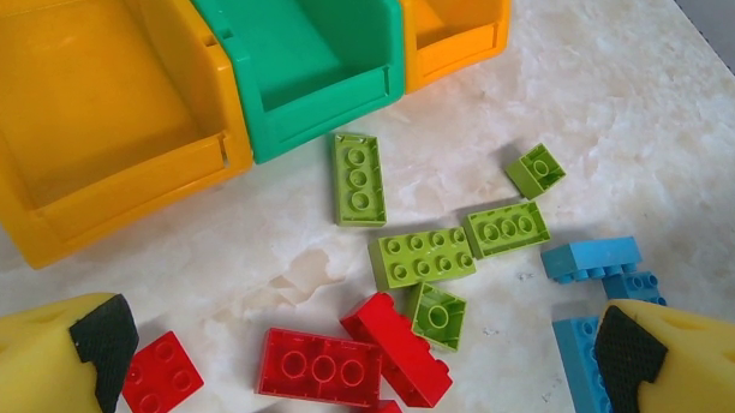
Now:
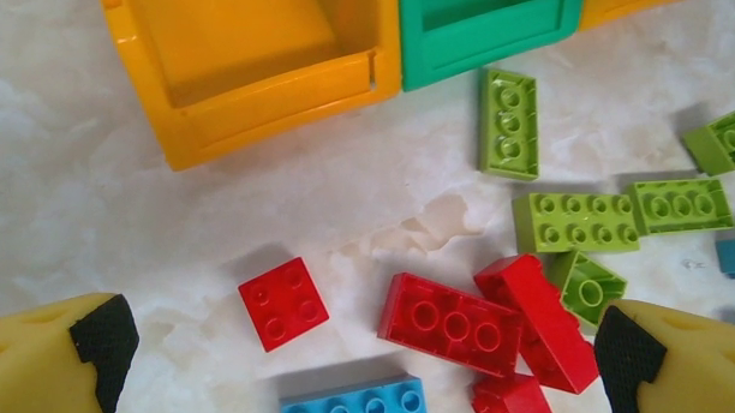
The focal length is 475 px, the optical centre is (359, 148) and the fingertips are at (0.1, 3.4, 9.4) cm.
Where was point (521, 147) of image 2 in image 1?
[370, 198]
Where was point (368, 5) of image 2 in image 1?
[212, 94]
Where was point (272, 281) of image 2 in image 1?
[144, 359]
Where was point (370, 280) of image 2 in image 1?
[244, 340]
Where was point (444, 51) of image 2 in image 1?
[288, 125]
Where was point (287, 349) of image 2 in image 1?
out of view
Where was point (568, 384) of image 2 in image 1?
[425, 402]
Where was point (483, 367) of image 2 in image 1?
[350, 401]
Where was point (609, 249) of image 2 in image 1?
[450, 275]
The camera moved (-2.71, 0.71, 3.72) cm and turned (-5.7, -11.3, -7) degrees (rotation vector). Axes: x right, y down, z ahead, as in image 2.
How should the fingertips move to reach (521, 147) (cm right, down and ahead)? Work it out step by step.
In image 1: (370, 198)
Lens distortion: small
Without the rotation = (370, 198) rotated by (5.7, 11.3, 7) degrees = (461, 158)
Shift in x = 461 − 521 = -60 px
Pixels from centre = 461 − 359 = 102 px
Depth = (focal length × move right − pixels from centre × move ahead) / shift = (475 × (-2.71) − 102 × 3.72) / (-60) = (-1287.25 − 379.44) / (-60) = -1666.69 / (-60) = 27.8 cm
Right of the camera = (x − centre x) × depth / focal length = (521 − 359) × 27.8 / 475 = 9.5 cm
Down from the camera = (y − centre y) × depth / focal length = (147 − 148) × 27.8 / 475 = -0.1 cm
Offset = (right, down, depth) − fingertips = (9.5, -0.1, 27.8) − (0.1, 3.4, 9.4) = (9.4, -3.5, 18.4) cm
Between the fingers? no
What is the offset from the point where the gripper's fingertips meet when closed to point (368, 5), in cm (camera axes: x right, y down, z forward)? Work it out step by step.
In image 1: (212, 94)
Lens distortion: small
Without the rotation = (212, 94) rotated by (5.7, 11.3, 7) degrees = (318, 37)
Shift in x = 318 − 368 = -50 px
Pixels from centre = 318 − 359 = -41 px
Depth = (focal length × move right − pixels from centre × move ahead) / shift = (475 × (-2.71) − (-41) × 3.72) / (-50) = (-1287.25 − (-152.52)) / (-50) = -1134.73 / (-50) = 22.7 cm
Right of the camera = (x − centre x) × depth / focal length = (368 − 359) × 22.7 / 475 = 0.4 cm
Down from the camera = (y − centre y) × depth / focal length = (5 − 148) × 22.7 / 475 = -6.8 cm
Offset = (right, down, depth) − fingertips = (0.4, -6.8, 22.7) − (0.1, 3.4, 9.4) = (0.3, -10.2, 13.3) cm
Between the fingers? no
